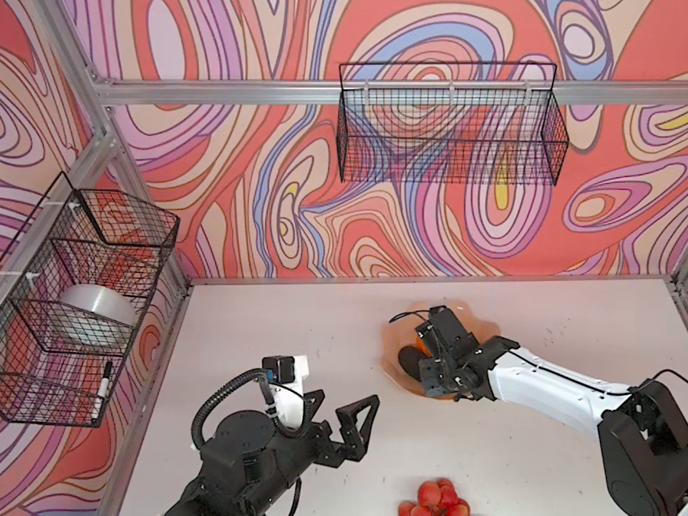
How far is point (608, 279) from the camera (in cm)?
128.4
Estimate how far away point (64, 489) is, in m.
0.85
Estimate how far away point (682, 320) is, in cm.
118.3
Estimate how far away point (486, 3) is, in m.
0.85
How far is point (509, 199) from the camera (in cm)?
112.7
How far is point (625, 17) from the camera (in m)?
0.86
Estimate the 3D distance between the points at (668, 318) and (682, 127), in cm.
40.6
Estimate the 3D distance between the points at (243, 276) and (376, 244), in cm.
34.1
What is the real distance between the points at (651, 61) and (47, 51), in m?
1.00
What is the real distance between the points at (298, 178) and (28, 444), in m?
0.66
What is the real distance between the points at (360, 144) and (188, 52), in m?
0.33
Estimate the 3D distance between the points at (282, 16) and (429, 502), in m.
0.82
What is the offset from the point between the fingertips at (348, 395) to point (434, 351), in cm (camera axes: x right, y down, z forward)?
12.0, -5.8, 6.7
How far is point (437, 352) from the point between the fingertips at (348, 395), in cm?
15.1
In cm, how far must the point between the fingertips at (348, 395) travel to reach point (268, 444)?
19.9
